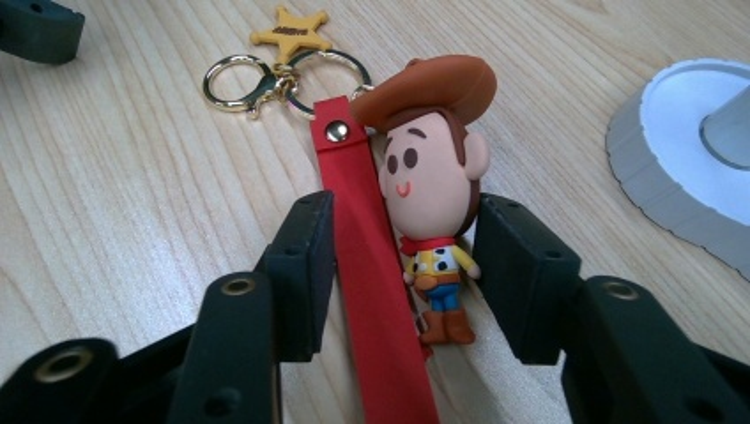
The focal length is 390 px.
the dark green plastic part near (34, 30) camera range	12 cm
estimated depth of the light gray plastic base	11 cm
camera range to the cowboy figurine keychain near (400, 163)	10 cm
